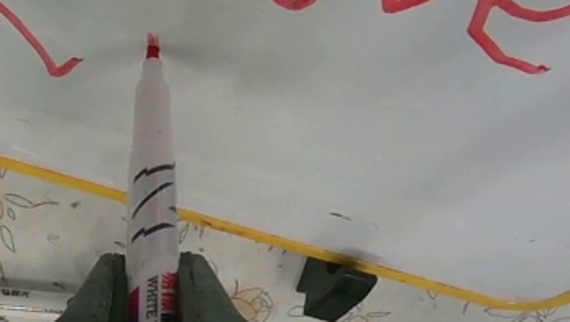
Can you tell how far the spot at pixel (197,5) is from the camera? 160 millimetres.
What distance is the spot at pixel (319,142) from the camera at? 200 millimetres.
Distance between the spot at pixel (513,214) and the spot at pixel (385,248) please 43 millimetres.
Identify the one closer to the camera: the spot at pixel (155,122) or the spot at pixel (265,216). The spot at pixel (155,122).
